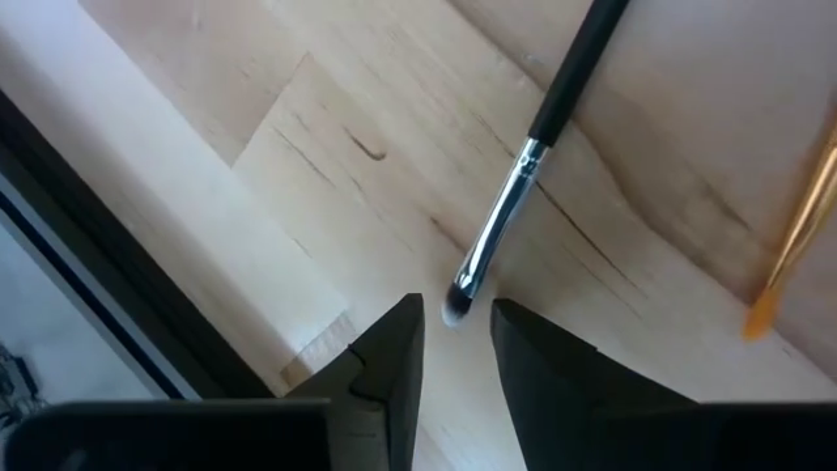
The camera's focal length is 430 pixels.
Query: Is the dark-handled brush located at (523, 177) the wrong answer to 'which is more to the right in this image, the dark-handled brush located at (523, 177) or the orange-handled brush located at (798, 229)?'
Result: yes
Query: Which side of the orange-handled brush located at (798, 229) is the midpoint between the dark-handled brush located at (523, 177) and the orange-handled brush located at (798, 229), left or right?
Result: left
